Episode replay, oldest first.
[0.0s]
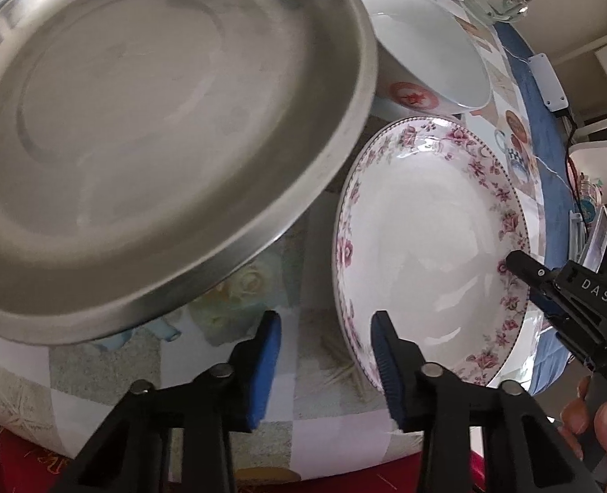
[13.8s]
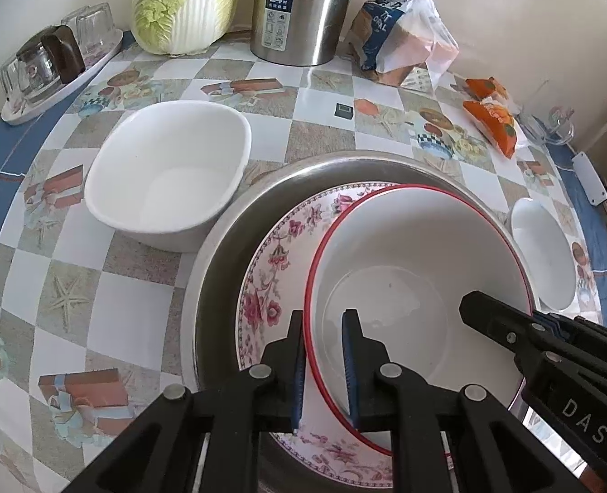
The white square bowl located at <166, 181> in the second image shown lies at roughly eight inches from the camera.
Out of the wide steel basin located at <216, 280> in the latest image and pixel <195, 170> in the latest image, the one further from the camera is pixel <195, 170> in the latest image.
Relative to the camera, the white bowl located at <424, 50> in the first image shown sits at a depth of six inches.
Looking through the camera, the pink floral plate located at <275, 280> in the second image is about six inches away.
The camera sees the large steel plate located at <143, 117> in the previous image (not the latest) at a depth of four inches.
